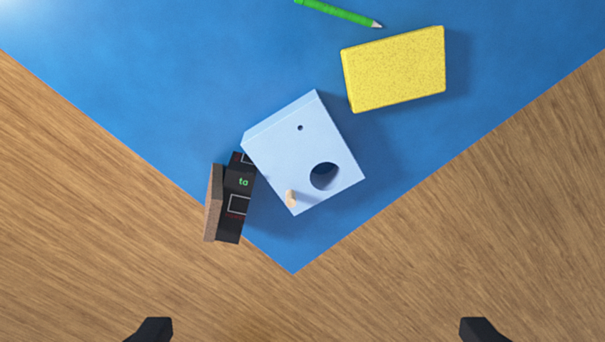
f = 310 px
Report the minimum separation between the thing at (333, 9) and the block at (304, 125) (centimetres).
8.0
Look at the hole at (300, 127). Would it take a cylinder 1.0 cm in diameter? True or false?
false
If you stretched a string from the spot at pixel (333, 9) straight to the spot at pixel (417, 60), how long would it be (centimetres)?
10.6
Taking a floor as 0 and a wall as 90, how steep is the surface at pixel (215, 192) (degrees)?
90
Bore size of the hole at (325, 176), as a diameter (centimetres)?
4.0
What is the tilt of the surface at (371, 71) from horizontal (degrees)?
0
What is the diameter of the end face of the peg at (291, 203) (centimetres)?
1.2
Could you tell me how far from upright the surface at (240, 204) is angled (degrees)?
90
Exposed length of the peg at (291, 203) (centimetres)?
2.2
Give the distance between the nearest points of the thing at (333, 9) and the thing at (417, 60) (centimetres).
1.2
